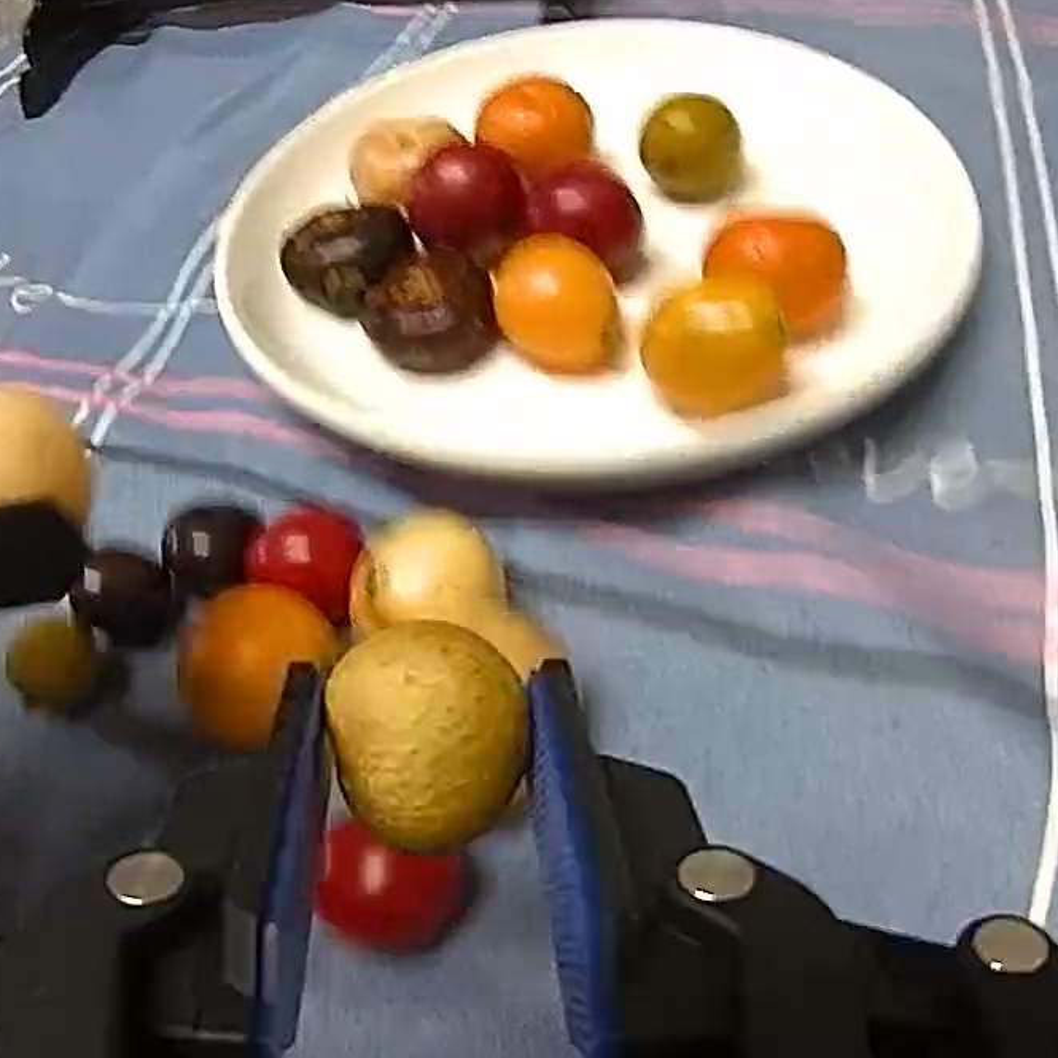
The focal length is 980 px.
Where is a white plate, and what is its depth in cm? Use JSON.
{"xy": [840, 148], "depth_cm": 32.5}
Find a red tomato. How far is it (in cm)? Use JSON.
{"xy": [309, 549], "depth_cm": 24.0}
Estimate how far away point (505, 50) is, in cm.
39.6
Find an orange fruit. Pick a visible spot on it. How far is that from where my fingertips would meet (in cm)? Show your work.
Where the fingertips would meet: at (442, 714), depth ≈ 12.9 cm
Orange fruit: at (248, 637), depth ≈ 21.7 cm
Forward = object depth − fingertip depth = 21.7 − 12.9 = 8.8 cm
Right of the fingertips ≈ -4.3 cm
Down from the fingertips ≈ 0.7 cm
Total distance = √(forward² + right² + down²) = √(8.8² + (-4.3)² + 0.7²) = 9.8 cm
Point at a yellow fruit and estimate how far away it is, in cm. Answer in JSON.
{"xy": [425, 708], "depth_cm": 10.9}
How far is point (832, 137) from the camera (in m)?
0.33
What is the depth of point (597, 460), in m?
0.23
